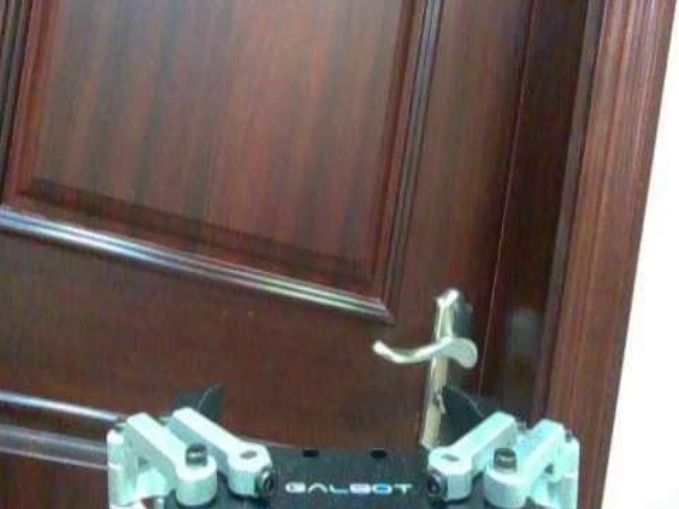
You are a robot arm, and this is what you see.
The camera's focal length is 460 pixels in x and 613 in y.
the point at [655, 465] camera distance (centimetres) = 50.6
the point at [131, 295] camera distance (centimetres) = 47.1
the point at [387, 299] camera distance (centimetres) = 53.9
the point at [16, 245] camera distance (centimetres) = 43.9
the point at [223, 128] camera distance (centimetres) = 48.5
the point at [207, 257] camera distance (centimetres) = 48.9
